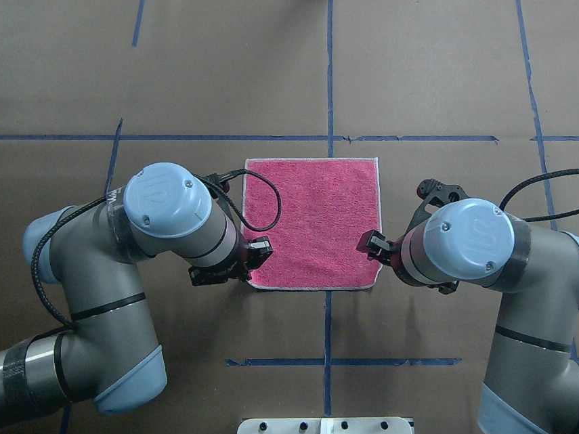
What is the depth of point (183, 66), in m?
0.946
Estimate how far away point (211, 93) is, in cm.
93.0
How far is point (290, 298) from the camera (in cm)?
79.0
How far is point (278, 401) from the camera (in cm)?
73.5
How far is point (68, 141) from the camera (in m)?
0.891
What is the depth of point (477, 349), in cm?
76.3
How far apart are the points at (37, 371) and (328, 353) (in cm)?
41.4
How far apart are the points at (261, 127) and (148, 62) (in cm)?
27.3
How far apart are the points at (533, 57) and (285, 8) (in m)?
0.528
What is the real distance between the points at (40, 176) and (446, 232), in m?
0.771
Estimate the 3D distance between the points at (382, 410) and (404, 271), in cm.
27.5
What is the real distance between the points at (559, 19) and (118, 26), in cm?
92.1
